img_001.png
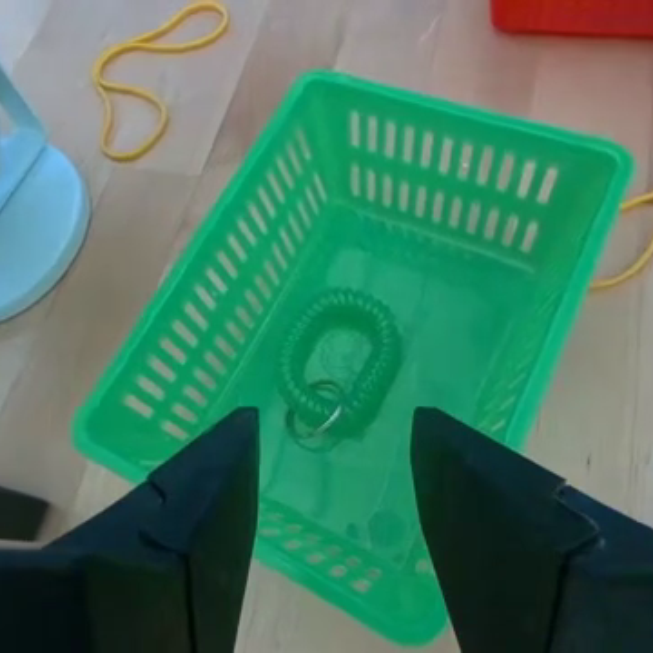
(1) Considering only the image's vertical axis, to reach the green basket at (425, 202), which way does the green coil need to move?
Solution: up
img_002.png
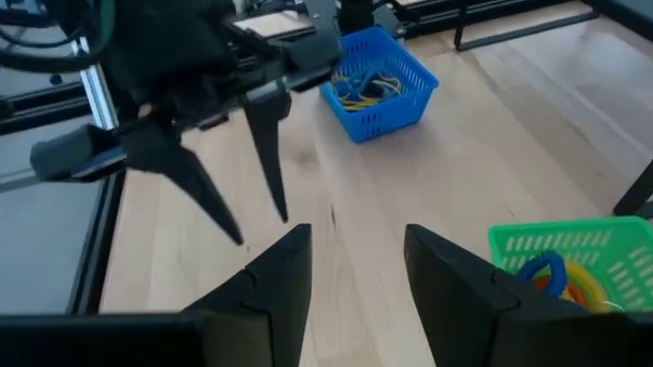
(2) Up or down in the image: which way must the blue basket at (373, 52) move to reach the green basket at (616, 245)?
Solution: down
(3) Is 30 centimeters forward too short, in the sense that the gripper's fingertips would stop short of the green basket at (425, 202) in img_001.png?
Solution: nope
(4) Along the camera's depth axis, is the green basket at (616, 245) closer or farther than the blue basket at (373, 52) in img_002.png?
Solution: closer
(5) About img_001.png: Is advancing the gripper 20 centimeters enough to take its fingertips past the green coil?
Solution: yep
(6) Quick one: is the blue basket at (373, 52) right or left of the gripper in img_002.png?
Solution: right
